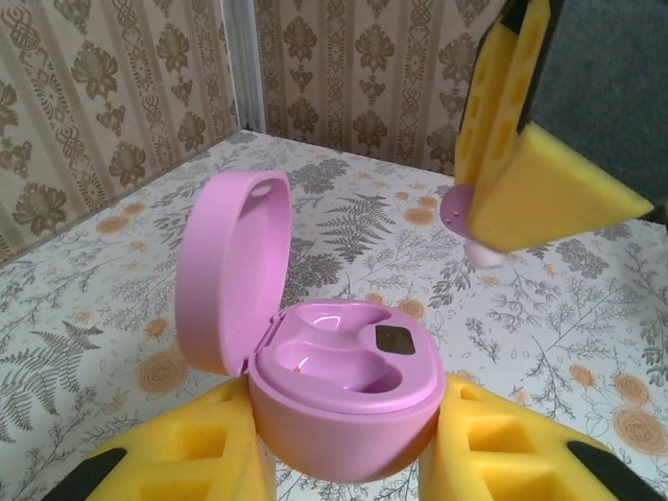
the depth at the spot at pixel (414, 140) in inches? Digits only.

28

Is the spot at pixel (20, 150) more in the foreground than the spot at pixel (207, 254)? Answer yes or no.

No.

Tell me the depth offset from the spot at pixel (588, 415) to the spot at pixel (193, 158). Report lengths in inches. Digits only.

14

Camera distance of the spot at pixel (316, 114) in inches? Digits only.

31

The spot at pixel (324, 451) — depth in inches? Digits only.

3

In three-dimensional space, how far apart are the spot at pixel (316, 114) and the spot at pixel (324, 451) in inches? Digits only.

30

Say how far the spot at pixel (414, 140) is from the spot at pixel (20, 150). Report lengths in inches. Digits only.

22

Distance, the spot at pixel (207, 254) to the spot at pixel (588, 415) in inches? Digits only.

15

